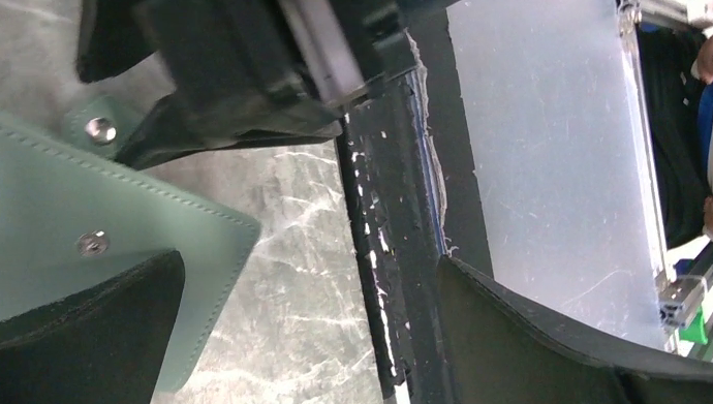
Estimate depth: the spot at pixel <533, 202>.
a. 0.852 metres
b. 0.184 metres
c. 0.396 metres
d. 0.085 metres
c
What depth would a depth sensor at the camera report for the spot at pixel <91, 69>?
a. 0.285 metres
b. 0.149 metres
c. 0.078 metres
b
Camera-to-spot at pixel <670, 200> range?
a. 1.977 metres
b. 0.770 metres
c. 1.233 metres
b
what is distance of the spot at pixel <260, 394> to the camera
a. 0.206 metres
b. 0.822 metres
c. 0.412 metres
a
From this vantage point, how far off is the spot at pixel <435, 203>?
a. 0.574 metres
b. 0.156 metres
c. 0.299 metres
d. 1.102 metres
c
